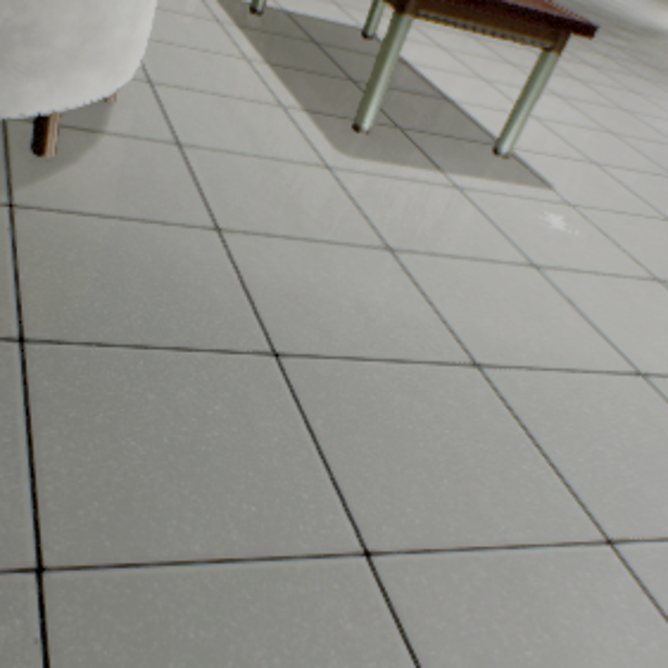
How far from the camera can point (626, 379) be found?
1.98 meters

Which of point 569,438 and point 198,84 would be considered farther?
point 198,84

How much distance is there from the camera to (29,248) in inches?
61.2

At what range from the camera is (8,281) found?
1.44m

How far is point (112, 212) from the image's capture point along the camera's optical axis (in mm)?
1799

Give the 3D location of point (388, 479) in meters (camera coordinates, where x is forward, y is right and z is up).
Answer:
(1.36, 0.09, -0.26)

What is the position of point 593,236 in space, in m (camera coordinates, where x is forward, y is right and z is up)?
(2.78, 0.86, 0.32)

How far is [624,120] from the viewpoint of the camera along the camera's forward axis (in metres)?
4.55

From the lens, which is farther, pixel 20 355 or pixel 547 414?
pixel 547 414

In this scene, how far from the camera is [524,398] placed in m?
1.74

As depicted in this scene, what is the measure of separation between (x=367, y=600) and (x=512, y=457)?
539mm

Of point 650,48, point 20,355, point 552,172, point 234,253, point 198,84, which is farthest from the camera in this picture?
point 650,48

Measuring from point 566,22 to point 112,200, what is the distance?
184 centimetres

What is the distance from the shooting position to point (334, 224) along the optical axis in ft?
7.09

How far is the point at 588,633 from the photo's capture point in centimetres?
122

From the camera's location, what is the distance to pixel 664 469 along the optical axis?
170 centimetres

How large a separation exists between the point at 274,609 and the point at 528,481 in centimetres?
65

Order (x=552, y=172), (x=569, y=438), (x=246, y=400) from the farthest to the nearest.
(x=552, y=172)
(x=569, y=438)
(x=246, y=400)

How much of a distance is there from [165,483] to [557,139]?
3.08 metres

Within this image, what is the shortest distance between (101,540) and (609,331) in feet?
5.22

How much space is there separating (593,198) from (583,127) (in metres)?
1.11

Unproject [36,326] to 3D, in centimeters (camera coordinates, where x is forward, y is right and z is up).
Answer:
(135, -56, 1)

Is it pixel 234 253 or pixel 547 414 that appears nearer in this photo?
pixel 547 414
